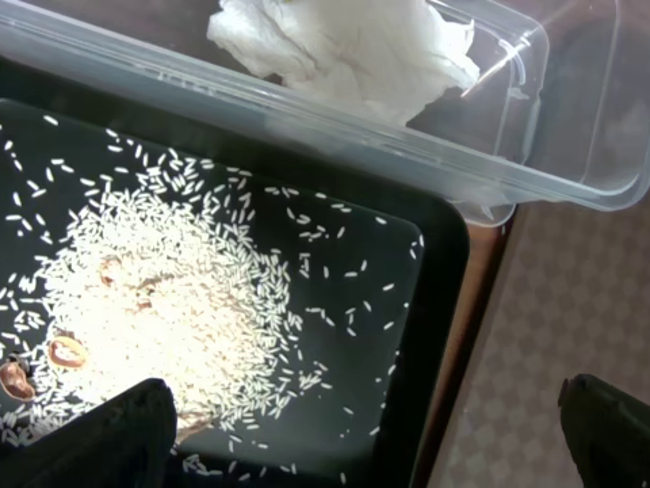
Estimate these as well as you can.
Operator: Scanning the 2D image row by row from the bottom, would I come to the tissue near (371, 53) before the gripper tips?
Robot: No.
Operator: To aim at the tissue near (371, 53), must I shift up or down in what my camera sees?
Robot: Go up to aim at the tissue near (371, 53).
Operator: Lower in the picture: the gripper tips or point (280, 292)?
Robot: In the picture, the gripper tips appear lower than point (280, 292).
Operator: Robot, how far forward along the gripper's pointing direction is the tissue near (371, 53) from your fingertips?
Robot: It's 7.3 in.
